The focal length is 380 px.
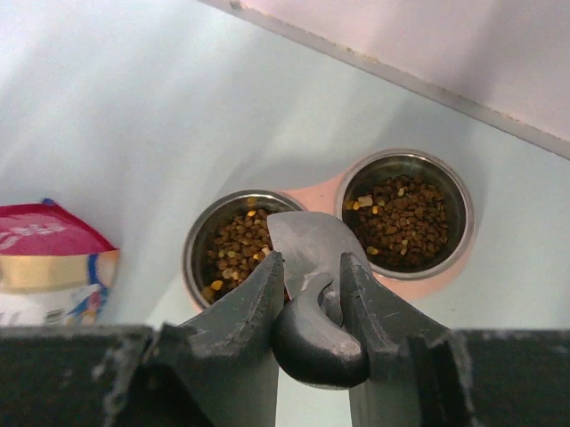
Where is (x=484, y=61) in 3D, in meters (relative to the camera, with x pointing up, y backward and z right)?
(0.162, -0.392, 0.214)

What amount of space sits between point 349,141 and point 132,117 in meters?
0.271

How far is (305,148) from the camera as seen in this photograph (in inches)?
17.74

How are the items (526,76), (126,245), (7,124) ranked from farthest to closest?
1. (7,124)
2. (126,245)
3. (526,76)

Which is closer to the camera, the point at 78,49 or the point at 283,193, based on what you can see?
the point at 283,193

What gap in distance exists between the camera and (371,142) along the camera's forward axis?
0.442m

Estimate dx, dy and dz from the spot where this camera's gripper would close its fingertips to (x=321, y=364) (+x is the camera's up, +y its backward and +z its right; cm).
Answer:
(-1.9, 5.7, -0.2)

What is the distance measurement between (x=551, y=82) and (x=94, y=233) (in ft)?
1.651

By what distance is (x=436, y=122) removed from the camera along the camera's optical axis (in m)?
0.439

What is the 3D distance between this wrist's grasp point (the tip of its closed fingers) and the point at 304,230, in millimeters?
26

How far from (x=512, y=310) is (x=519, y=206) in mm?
114

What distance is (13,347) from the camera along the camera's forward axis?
3.6 cm

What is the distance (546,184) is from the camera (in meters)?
0.405

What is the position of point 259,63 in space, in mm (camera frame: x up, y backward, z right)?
(192, -494, -32)

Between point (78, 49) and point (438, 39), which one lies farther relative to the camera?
point (78, 49)

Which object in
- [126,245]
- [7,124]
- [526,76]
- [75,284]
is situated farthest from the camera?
[7,124]

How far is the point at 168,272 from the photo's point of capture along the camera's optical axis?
1.397ft

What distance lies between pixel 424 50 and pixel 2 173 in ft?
1.717

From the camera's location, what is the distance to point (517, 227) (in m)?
0.395

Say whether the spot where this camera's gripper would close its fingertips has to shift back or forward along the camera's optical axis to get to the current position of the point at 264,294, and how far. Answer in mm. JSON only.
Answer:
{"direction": "back", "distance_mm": 48}

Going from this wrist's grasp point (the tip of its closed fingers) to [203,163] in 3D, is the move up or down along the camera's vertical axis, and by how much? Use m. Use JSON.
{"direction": "up", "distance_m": 0.077}

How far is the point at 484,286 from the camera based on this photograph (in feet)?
1.250

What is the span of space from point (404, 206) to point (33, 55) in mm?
527

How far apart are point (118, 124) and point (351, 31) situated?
1.015 ft

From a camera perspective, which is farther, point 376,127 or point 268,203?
point 376,127

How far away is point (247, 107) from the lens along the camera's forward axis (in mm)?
476

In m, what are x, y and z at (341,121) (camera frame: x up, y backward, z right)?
(0.110, -0.455, 0.068)
